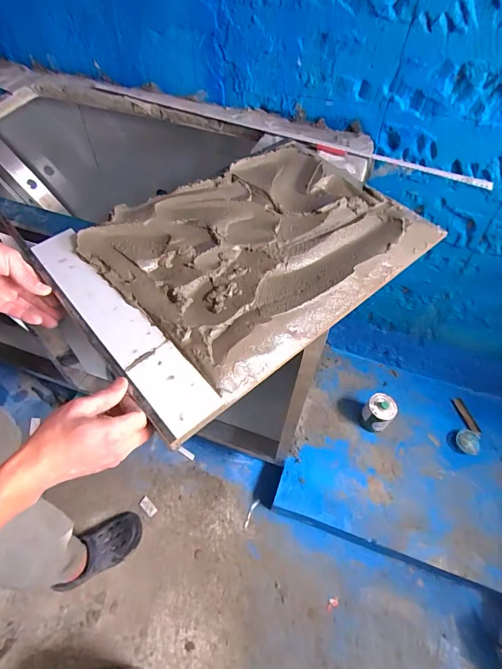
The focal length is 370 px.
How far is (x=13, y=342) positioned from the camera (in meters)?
1.356

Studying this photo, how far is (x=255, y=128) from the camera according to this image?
2.874 feet

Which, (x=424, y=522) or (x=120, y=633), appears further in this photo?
(x=424, y=522)

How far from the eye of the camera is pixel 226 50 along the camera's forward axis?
84.9 centimetres

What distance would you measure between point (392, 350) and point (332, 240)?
918 mm

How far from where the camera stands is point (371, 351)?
56.62 inches

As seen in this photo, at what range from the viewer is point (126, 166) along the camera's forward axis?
4.546 ft

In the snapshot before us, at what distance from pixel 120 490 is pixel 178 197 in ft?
3.298

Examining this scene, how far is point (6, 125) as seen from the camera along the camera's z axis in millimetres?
1297

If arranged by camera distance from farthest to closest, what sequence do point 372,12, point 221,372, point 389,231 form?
1. point 372,12
2. point 389,231
3. point 221,372

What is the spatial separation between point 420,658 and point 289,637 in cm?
36.6

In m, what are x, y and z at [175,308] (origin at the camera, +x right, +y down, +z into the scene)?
(-0.103, -0.036, 0.505)

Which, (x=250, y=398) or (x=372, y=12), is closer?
(x=372, y=12)

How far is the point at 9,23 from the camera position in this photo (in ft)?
3.303

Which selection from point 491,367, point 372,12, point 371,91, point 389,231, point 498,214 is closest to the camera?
point 389,231

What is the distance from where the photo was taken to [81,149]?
137.0 cm

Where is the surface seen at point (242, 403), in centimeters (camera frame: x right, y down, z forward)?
(-2.5, 21.2, 114.2)

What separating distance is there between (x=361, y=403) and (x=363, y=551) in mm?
481

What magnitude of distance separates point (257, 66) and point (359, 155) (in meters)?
0.313

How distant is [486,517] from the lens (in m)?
1.146

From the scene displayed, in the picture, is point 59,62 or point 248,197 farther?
point 59,62

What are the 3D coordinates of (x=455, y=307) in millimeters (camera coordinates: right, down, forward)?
(630, -84, 1145)

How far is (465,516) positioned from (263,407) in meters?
0.715
